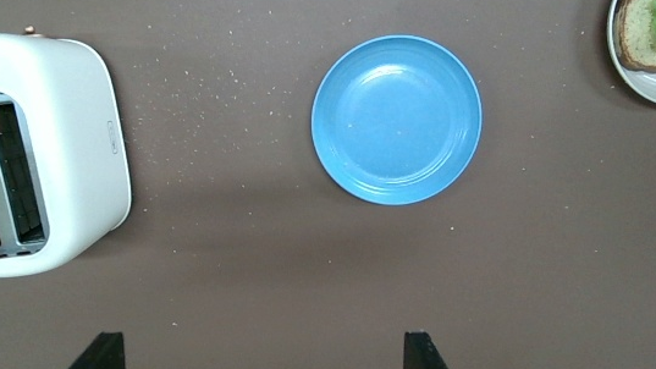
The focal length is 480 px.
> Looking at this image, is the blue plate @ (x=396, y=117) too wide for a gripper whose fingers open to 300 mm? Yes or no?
no
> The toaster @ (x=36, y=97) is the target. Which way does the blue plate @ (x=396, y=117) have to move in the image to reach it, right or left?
left
